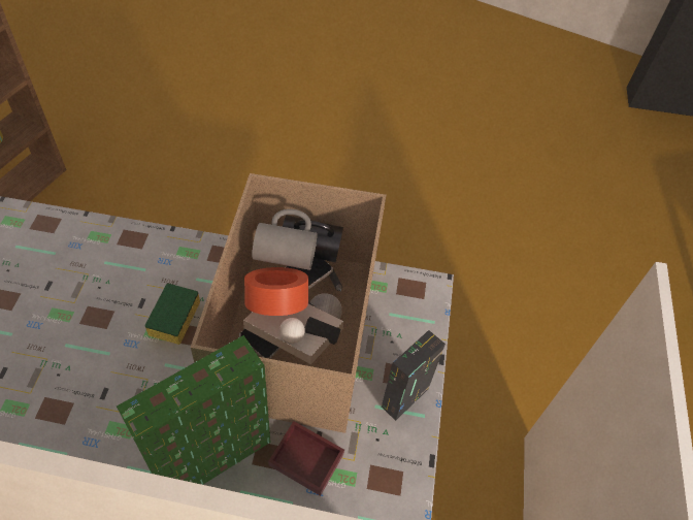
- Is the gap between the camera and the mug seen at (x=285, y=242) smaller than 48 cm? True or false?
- false
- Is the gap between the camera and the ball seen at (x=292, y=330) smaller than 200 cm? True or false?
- true
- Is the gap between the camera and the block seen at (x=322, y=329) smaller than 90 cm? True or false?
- false
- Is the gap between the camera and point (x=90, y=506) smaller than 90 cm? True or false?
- true
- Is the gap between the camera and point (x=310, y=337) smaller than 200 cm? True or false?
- true
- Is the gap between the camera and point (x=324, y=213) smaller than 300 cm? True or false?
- true
